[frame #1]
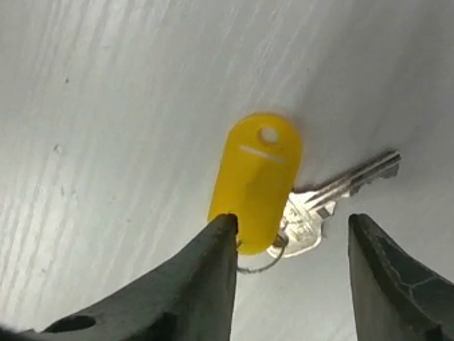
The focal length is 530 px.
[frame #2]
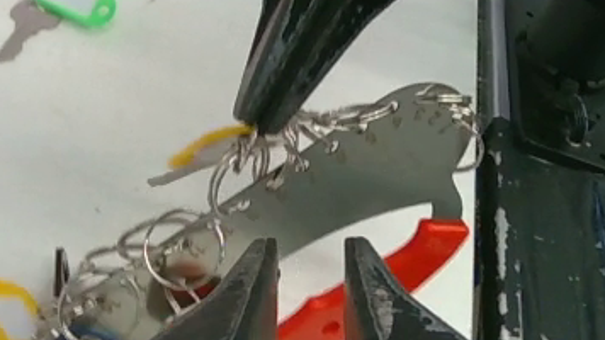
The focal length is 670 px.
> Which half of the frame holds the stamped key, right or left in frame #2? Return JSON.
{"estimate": "left"}
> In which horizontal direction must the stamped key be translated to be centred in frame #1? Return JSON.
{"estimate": "left"}
